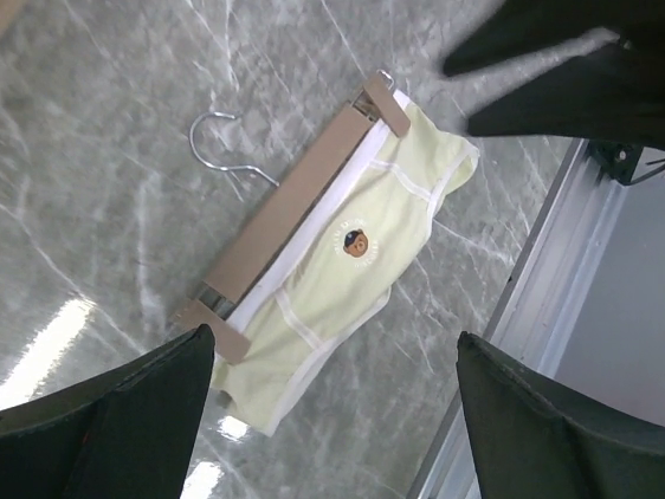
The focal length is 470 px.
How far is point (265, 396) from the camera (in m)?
0.343
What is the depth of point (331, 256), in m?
0.372
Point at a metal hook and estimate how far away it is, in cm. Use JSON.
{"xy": [204, 117], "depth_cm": 34.6}
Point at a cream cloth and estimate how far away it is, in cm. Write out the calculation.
Pixel: (367, 229)
Edge pixels: (231, 413), (441, 131)
Size in pixels = √((441 - 231)² + (413 - 131)²) = 352 px
Real size ≈ 30.7 cm
Distance from the camera = focal length × real size / size in pixels = 470 × 30.7 / 352 = 41.0 cm
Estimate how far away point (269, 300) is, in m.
0.356
